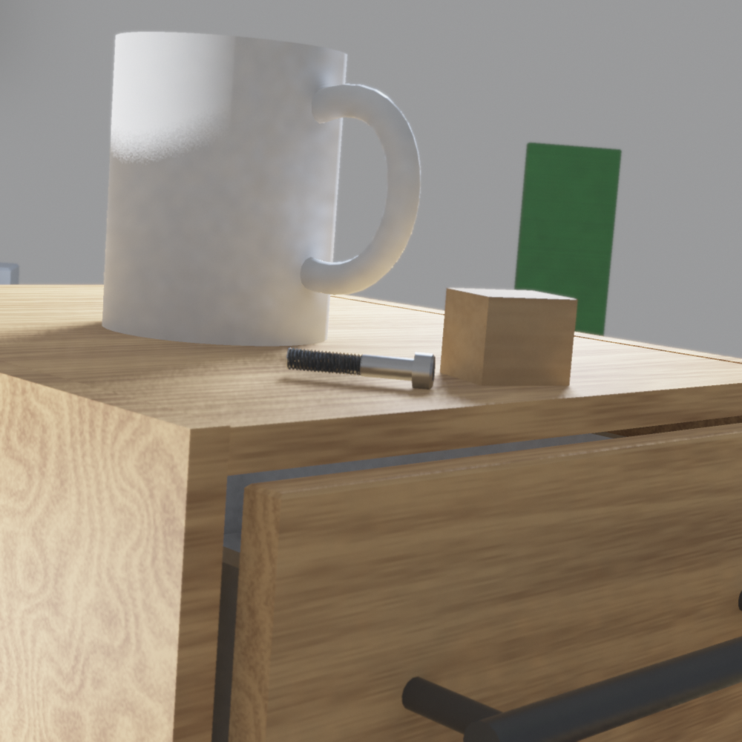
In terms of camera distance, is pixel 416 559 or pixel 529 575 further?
pixel 529 575

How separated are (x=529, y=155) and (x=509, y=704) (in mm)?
3497

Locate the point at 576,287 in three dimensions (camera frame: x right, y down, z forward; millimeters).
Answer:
(558, -227, 3830)

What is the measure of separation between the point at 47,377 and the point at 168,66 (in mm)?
124

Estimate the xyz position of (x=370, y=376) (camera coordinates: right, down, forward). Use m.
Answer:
(0.000, 0.001, 0.364)

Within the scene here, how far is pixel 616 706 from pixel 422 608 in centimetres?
4.9

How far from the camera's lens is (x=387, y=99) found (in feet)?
1.366

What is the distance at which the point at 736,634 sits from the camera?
1.385ft

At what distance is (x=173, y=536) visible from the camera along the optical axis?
11.34 inches

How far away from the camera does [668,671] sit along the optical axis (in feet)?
1.107

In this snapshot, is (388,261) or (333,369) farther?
(388,261)

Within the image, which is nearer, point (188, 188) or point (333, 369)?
point (333, 369)

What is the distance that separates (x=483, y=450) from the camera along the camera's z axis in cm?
54.2

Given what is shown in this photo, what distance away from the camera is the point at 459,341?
15.28 inches

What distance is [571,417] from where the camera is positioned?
14.56 inches

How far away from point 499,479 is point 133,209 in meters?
0.157

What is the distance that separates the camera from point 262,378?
0.363m
